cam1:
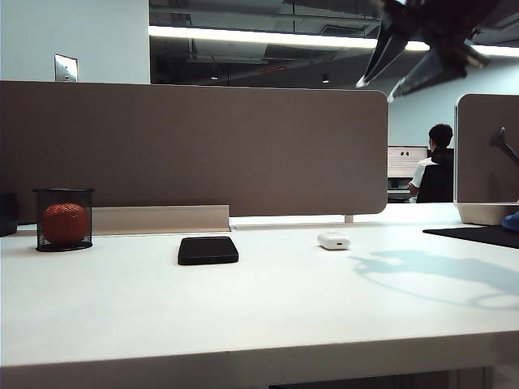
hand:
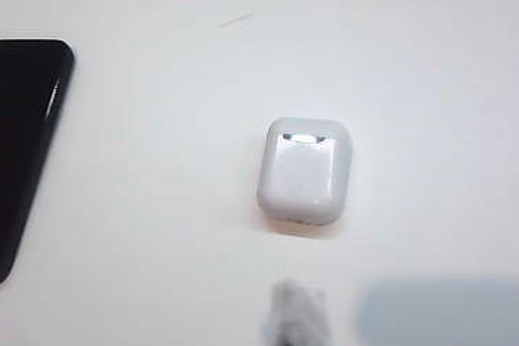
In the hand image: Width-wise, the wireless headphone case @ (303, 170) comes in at 4.4 cm.
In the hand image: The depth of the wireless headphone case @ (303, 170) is 32.7 cm.
